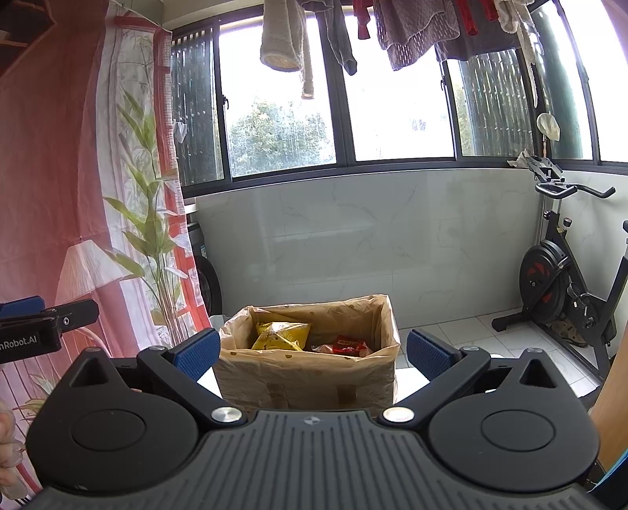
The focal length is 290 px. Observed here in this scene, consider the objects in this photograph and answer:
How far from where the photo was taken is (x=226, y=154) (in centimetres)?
169.5

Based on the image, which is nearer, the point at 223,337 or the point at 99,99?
the point at 223,337

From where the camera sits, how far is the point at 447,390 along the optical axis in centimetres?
6.3

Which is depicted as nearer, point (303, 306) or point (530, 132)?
point (303, 306)

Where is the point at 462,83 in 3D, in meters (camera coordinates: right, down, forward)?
(1.035, -1.206, 1.557)

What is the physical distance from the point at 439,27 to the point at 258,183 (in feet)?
4.325

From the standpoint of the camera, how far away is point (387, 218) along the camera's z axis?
1632 mm

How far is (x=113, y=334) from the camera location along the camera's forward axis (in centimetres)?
61.0

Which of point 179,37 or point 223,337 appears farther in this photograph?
point 179,37

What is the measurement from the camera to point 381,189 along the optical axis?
1.591m

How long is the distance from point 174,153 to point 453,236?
1554mm

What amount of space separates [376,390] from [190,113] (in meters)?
1.981

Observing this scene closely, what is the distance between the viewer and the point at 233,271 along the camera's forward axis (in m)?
1.748

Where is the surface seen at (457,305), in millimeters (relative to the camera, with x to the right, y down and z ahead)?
(963, 310, 1760)

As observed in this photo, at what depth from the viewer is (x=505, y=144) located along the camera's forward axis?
1.630 m

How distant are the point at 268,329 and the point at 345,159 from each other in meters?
1.401

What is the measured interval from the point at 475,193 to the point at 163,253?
168.8 centimetres

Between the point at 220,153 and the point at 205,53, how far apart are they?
77.5 cm

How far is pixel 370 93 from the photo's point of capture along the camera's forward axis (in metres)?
1.587

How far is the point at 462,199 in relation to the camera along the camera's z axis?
1583mm

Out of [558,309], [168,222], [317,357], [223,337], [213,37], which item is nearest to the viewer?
[317,357]

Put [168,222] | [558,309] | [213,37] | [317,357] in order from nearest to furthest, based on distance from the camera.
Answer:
[317,357]
[168,222]
[558,309]
[213,37]

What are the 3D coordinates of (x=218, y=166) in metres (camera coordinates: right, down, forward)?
(-0.603, -0.594, 1.752)
